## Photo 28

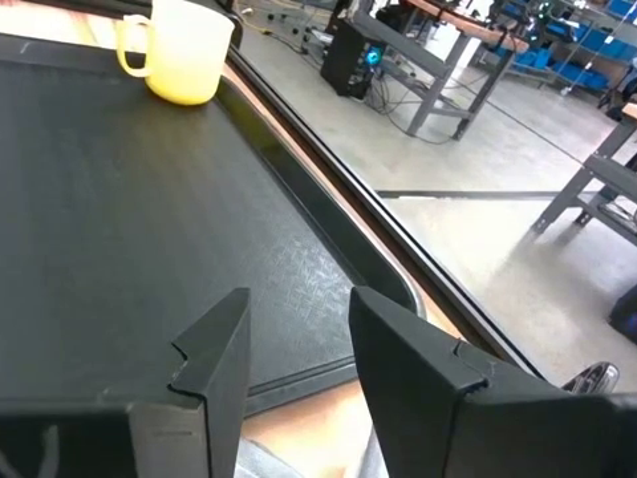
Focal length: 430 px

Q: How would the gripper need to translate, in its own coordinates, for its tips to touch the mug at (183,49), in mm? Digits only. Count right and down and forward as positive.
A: (-99, -83, +386)
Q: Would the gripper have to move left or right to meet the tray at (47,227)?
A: left
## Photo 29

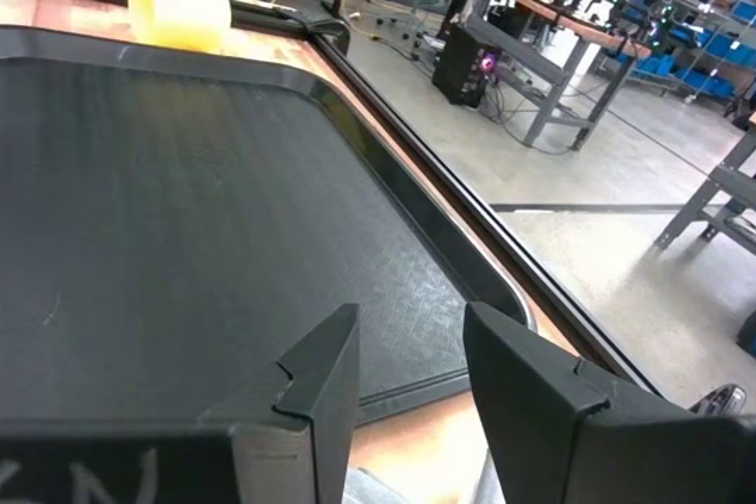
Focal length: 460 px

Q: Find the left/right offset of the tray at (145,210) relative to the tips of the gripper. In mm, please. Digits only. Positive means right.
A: -170
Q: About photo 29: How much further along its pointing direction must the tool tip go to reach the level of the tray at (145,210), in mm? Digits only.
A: 202
